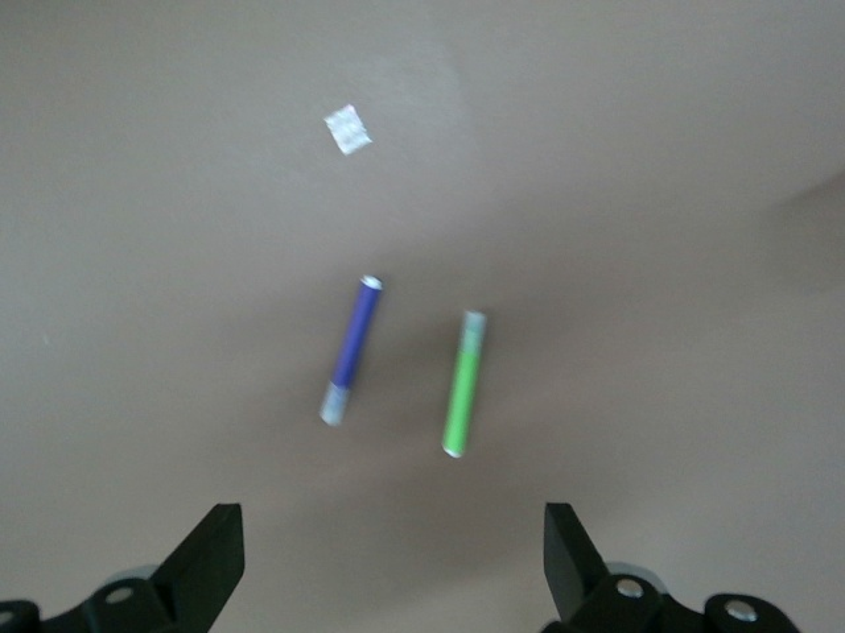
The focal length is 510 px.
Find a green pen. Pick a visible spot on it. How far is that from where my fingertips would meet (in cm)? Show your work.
Where the fingertips would meet: at (394, 515), depth ~ 16.4 cm
Green pen: at (456, 431), depth ~ 45.1 cm
Ahead = object depth - fingertip depth = 45.1 - 16.4 = 28.7 cm
Right of the fingertips ~ 3.6 cm
Down from the fingertips ~ 3.4 cm
Total distance = sqrt(ahead**2 + right**2 + down**2) = sqrt(28.7**2 + 3.6**2 + 3.4**2) = 29.1 cm
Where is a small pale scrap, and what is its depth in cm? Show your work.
Location: (345, 124)
Edge pixels: (338, 111), (358, 149)
Size in pixels = sqrt((358 - 338)**2 + (149 - 111)**2) = 43 px
Actual size ~ 3.1 cm
Distance from the camera = focal length * actual size / size in pixels = 510 * 3.1 / 43 = 36.8 cm
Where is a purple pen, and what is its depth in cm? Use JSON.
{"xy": [336, 398], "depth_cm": 44.3}
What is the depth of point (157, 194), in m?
0.391
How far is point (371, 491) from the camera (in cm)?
47.2
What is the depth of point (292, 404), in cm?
44.4
